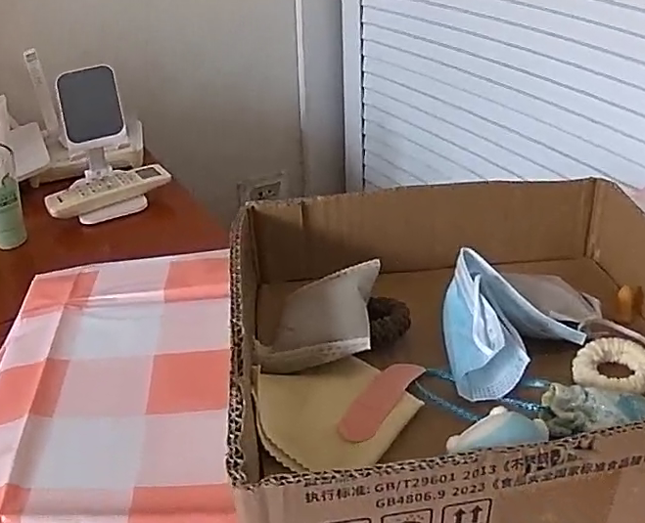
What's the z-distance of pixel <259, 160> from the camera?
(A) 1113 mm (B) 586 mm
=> A
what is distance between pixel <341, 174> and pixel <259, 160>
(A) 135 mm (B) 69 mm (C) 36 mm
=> A
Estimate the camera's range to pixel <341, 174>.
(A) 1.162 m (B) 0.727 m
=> A
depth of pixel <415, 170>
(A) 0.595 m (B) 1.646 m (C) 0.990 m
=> C
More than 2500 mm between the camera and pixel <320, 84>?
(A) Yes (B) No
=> B
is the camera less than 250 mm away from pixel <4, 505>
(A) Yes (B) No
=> B
